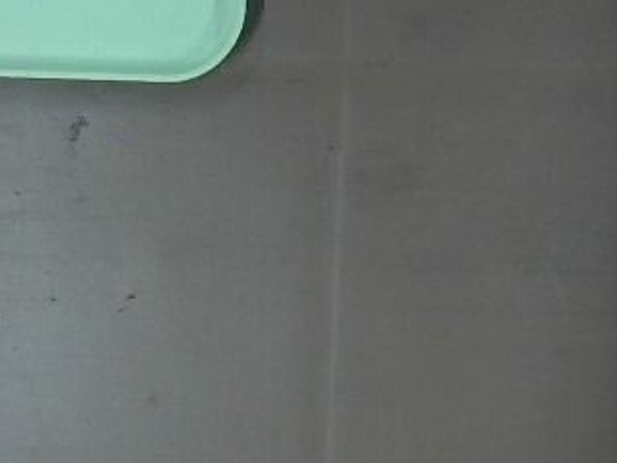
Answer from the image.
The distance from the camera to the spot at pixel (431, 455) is 45.4 cm.
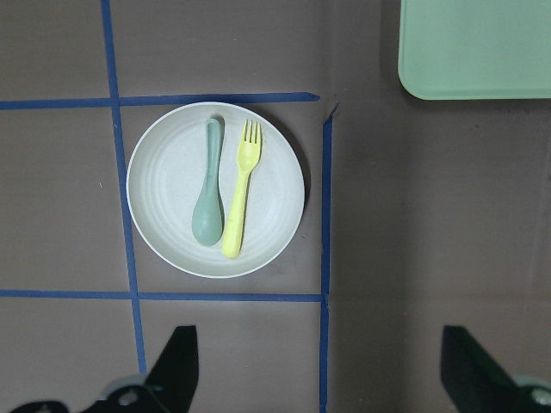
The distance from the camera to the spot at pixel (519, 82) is 41.7 cm.
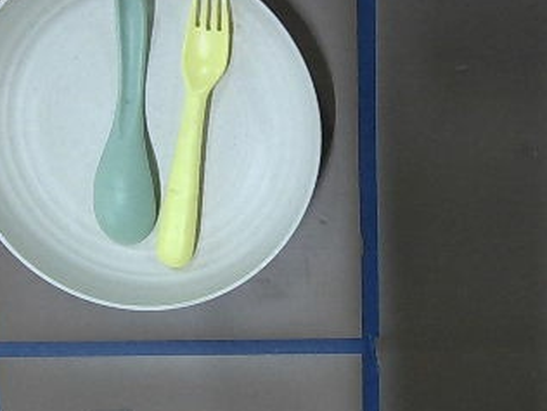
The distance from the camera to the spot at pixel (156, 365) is 50.2 cm.
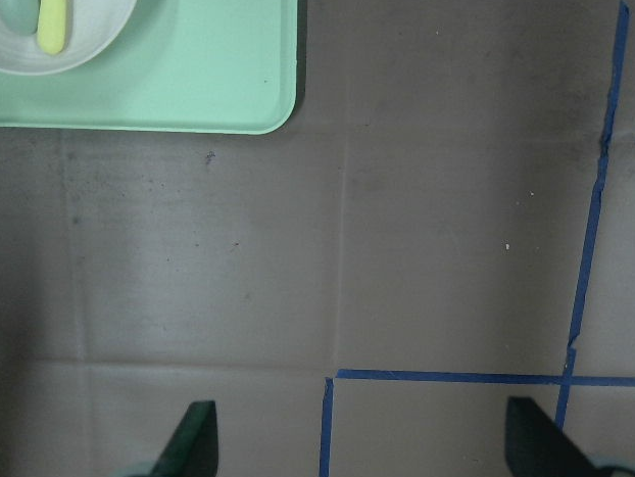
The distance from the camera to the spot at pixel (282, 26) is 40.0 cm.
